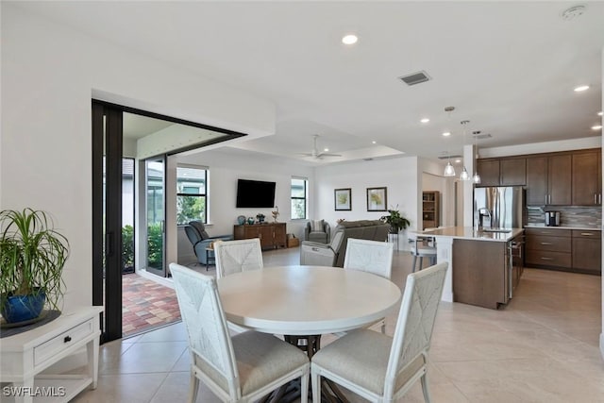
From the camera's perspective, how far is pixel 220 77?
300 cm

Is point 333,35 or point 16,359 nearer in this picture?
point 16,359

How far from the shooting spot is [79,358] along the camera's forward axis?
2.34m

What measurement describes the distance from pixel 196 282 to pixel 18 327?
1.22 m

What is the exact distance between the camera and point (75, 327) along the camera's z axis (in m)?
1.89

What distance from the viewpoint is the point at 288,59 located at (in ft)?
8.61

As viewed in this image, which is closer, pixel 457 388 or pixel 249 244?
pixel 457 388

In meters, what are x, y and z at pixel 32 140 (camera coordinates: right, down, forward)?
(-1.86, -0.42, 2.04)

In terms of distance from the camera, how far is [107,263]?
8.93 feet

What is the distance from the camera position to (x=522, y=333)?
2.95 metres

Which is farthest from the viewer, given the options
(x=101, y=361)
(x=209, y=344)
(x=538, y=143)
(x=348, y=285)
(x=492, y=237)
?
(x=538, y=143)

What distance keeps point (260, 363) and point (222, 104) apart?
256 centimetres

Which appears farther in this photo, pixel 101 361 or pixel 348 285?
pixel 101 361

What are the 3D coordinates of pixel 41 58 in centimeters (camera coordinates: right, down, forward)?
(-183, -101, 209)

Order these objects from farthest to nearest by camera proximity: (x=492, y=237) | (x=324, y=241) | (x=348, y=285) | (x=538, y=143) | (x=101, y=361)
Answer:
1. (x=324, y=241)
2. (x=538, y=143)
3. (x=492, y=237)
4. (x=101, y=361)
5. (x=348, y=285)

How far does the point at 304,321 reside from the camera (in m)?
1.41

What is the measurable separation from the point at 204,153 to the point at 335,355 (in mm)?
6418

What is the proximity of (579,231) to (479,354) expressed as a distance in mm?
4529

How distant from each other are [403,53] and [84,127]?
2.64 meters

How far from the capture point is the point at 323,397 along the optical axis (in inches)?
74.1

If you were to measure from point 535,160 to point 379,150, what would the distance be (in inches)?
128

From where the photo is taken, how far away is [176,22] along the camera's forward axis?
6.89 feet

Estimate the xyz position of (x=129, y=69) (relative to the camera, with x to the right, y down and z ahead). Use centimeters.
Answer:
(-146, -112, 251)
